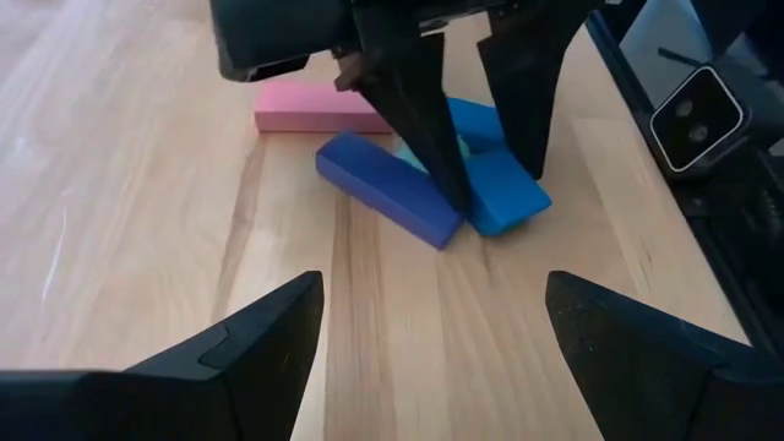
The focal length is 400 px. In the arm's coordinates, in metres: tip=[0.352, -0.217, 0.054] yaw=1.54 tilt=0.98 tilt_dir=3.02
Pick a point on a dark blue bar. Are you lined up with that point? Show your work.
Dark blue bar: at (385, 190)
Spot straight below the gripper: (398, 362)
Error right in the image ≈ -0.008 m
Error up in the image ≈ 0.075 m
Image right, in the arm's axes = (cos(yaw), sin(yaw)) = (cos(1.54), sin(1.54)) = (0.031, 1.000)
Image up, in the arm's axes = (-sin(yaw), cos(yaw)) = (-1.000, 0.031)
Move = error right × image right + error up × image up = -0.008 × (0.031, 1.000) + 0.075 × (-1.000, 0.031) = (-0.075, -0.006) m
Goal = tip + move = (0.352, -0.217) + (-0.075, -0.006) = (0.277, -0.223) m
Distance to move = √((-0.075)² + (-0.006)²) = 0.075 m
Lined up (within 0.02 m)? 0.075 ≥ 0.02, so no
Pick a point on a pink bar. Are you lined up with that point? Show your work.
Pink bar: at (320, 108)
Spot straight below the gripper: (398, 362)
Error right in the image ≈ -0.045 m
Error up in the image ≈ 0.130 m
Image right, in the arm's axes = (cos(yaw), sin(yaw)) = (cos(1.54), sin(1.54)) = (0.031, 1.000)
Image up, in the arm's axes = (-sin(yaw), cos(yaw)) = (-1.000, 0.031)
Move = error right × image right + error up × image up = -0.045 × (0.031, 1.000) + 0.130 × (-1.000, 0.031) = (-0.131, -0.041) m
Goal = tip + move = (0.352, -0.217) + (-0.131, -0.041) = (0.221, -0.258) m
Distance to move = √((-0.131)² + (-0.041)²) = 0.137 m
Lined up (within 0.02 m)? 0.137 ≥ 0.02, so no
